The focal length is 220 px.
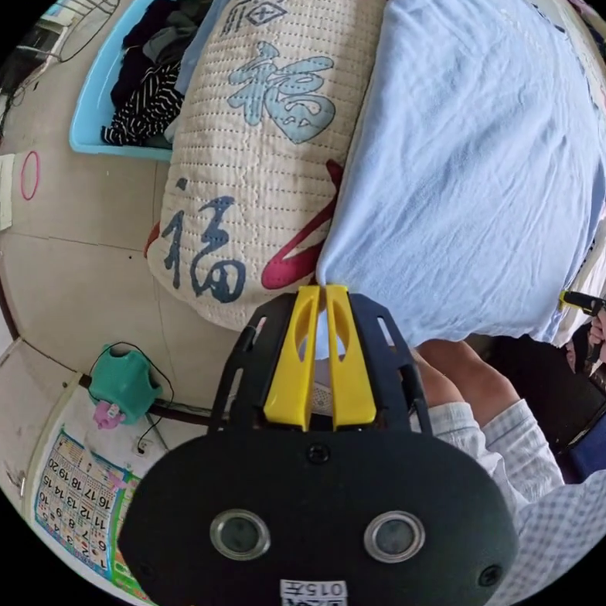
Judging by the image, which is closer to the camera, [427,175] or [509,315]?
[427,175]

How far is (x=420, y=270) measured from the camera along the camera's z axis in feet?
0.586

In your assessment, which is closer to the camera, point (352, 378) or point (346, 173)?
point (352, 378)

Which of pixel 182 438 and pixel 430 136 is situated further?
pixel 182 438

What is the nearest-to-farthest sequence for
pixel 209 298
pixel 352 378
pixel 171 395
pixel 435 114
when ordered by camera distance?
pixel 352 378 < pixel 435 114 < pixel 209 298 < pixel 171 395

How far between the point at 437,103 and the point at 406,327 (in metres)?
0.218

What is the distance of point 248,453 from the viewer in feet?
0.164

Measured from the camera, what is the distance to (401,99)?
0.327 ft

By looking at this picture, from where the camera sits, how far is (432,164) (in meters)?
0.130

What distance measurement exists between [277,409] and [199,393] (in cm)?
139.5

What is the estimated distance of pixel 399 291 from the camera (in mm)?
189

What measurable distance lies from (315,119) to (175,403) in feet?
5.421

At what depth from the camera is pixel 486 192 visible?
14.3 cm

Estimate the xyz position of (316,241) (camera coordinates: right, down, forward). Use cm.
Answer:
(1.1, -5.0, 17.4)

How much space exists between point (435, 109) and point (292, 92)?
115 millimetres

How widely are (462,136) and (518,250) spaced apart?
165mm

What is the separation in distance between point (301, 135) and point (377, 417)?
0.603ft

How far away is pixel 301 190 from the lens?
0.515 feet

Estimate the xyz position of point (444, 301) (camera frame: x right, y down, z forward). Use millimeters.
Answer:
(150, 1, 200)

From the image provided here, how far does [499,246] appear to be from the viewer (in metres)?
0.174

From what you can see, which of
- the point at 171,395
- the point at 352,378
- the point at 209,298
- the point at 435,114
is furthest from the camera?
the point at 171,395

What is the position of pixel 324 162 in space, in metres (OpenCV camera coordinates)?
(0.015, -0.113, 0.153)

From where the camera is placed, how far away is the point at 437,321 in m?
0.218
